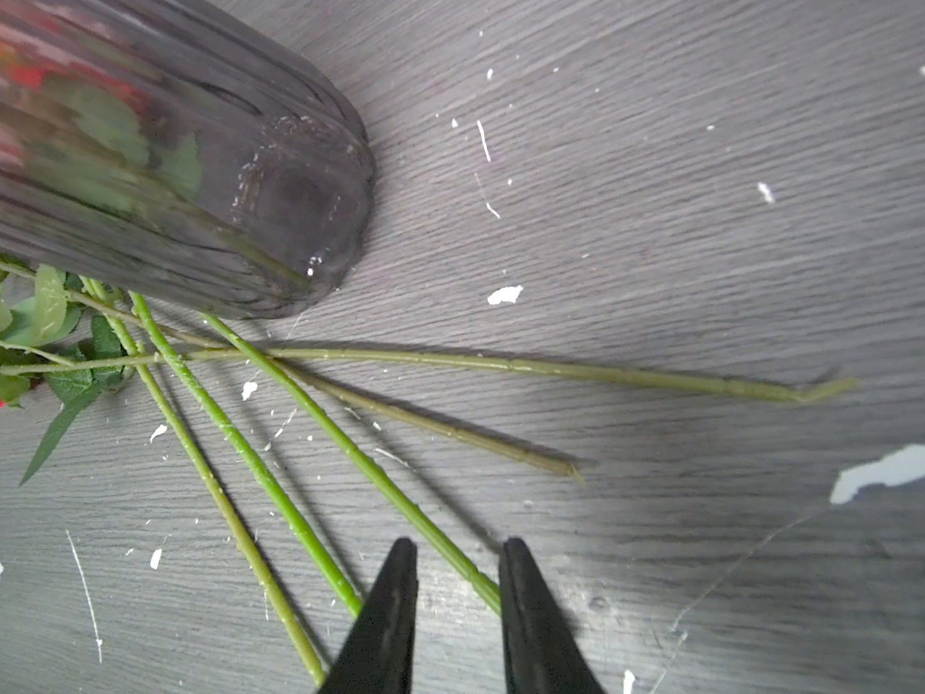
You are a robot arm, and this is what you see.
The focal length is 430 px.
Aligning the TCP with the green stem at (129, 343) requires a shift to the left.
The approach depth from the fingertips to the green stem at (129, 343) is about one hundred fifty-one millimetres.
